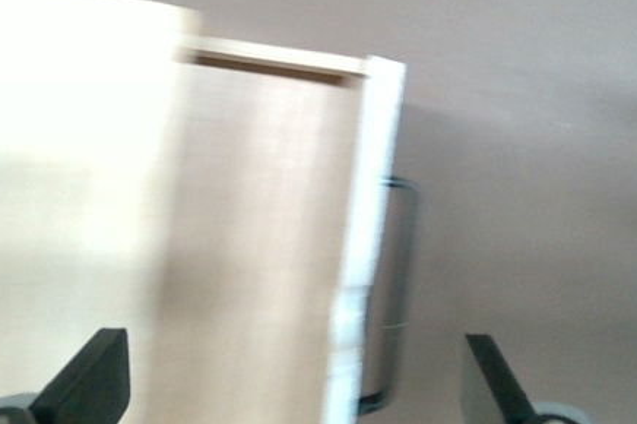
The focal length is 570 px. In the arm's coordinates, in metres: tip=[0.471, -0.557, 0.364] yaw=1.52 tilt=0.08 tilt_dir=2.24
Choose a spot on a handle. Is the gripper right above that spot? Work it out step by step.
Handle: pixel (393, 326)
Where the gripper would land: (297, 203)
Offset right in the picture ≈ 0.090 m
Offset up in the picture ≈ -0.123 m
Picture right, in the arm's axes = (cos(yaw), sin(yaw)) = (cos(1.52), sin(1.52)) = (0.051, 0.999)
Picture up, in the arm's axes = (-sin(yaw), cos(yaw)) = (-0.999, 0.051)
Move = offset right · picture right + offset up · picture up = 0.090 · (0.051, 0.999) + (-0.123) · (-0.999, 0.051) = (0.127, 0.084) m
Target = tip + move = (0.471, -0.557) + (0.127, 0.084) = (0.598, -0.473) m
Length of the move = √(0.127² + 0.084²) = 0.152 m
Lined up (within 0.02 m)? 0.152 ≥ 0.02, so no
